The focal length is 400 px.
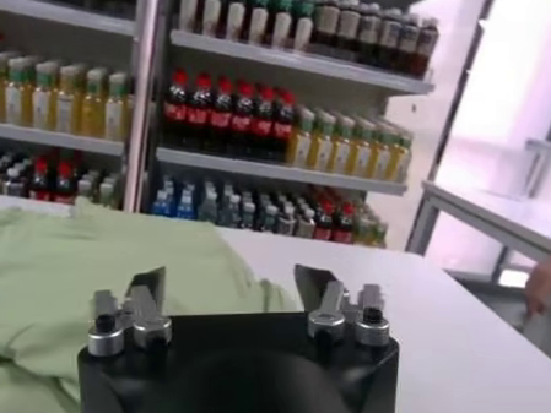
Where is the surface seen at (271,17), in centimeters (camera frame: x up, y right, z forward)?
(59.1, -1.4, 126.7)

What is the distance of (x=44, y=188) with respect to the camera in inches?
48.03

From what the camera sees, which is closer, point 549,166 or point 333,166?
point 333,166

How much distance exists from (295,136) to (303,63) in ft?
0.755

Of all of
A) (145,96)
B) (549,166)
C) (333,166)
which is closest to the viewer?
(145,96)

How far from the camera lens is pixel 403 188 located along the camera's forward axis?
4.704ft

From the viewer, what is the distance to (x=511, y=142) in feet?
6.907

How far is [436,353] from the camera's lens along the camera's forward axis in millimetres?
375

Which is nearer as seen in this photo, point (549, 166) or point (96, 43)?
point (96, 43)

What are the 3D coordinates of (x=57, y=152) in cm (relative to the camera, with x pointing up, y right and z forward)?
(19.3, -78.0, 137.0)

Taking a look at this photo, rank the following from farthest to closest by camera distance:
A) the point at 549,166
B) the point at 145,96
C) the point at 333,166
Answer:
the point at 549,166 > the point at 333,166 > the point at 145,96

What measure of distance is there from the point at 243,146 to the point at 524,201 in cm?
88.1

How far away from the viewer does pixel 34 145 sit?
138.5 centimetres

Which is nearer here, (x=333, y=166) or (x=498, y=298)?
(x=333, y=166)

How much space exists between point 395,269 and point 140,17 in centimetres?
94.7

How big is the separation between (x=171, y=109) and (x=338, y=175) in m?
0.586

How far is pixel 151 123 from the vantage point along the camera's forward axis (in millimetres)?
1158

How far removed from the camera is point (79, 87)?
1.203 meters

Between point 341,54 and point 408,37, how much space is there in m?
0.217

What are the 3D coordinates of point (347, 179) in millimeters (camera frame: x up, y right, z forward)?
(90, 239, 1376)

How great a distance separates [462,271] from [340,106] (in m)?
1.240

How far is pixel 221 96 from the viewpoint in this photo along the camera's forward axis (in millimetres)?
1277

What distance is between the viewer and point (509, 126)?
2.079 metres
